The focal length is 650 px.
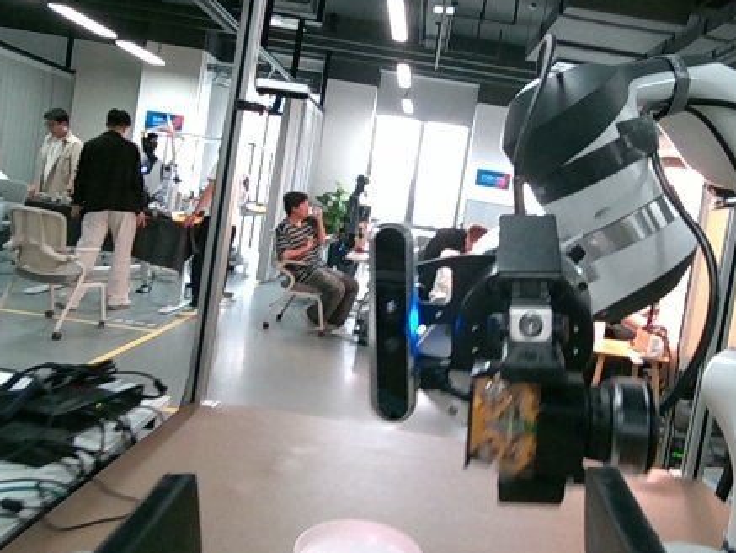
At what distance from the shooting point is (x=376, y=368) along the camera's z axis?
1.243 feet

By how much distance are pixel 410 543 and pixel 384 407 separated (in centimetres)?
70.1

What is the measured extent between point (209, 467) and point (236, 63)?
33.16 inches

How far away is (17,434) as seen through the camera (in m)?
1.184

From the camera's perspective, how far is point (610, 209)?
0.433 meters

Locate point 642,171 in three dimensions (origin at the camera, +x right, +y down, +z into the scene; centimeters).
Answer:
(19.1, -7.3, 43.3)

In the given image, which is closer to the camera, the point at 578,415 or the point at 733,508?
the point at 578,415

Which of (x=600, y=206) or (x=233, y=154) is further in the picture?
(x=233, y=154)

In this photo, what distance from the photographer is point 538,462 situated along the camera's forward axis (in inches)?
12.21

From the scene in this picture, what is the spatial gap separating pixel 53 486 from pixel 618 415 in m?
1.031

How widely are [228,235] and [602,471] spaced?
4.631 ft

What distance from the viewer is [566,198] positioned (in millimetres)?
446

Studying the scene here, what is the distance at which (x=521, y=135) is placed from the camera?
45.8 cm

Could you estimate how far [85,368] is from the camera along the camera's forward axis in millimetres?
1449

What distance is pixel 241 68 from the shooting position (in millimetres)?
1452

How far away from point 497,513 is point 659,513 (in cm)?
34.1

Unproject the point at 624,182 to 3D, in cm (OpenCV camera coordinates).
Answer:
(17.6, -6.4, 43.1)

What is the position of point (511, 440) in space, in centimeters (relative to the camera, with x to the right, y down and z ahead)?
(6.9, 7.9, 31.3)

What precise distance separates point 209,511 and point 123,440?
1.019 ft

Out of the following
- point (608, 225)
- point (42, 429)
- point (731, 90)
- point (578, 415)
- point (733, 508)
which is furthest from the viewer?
point (42, 429)

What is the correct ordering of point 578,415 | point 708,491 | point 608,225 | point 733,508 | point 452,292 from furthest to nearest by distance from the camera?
point 708,491, point 733,508, point 608,225, point 452,292, point 578,415

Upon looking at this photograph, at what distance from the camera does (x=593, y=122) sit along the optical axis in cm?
43.8

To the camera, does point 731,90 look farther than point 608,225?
Yes
